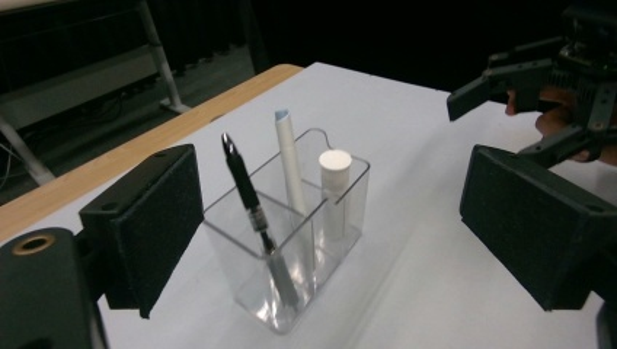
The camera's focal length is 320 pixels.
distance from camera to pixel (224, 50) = 264.0 cm
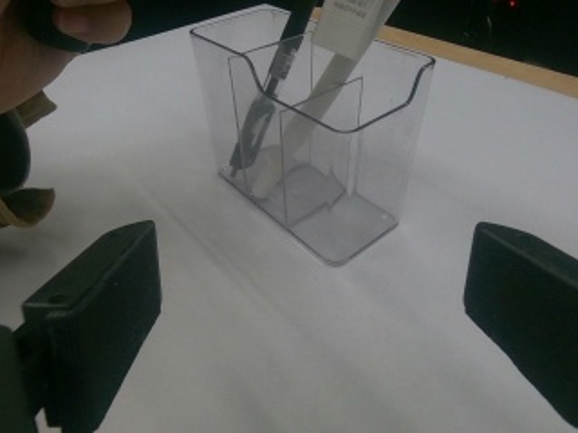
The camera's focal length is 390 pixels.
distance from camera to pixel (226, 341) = 18.8 cm
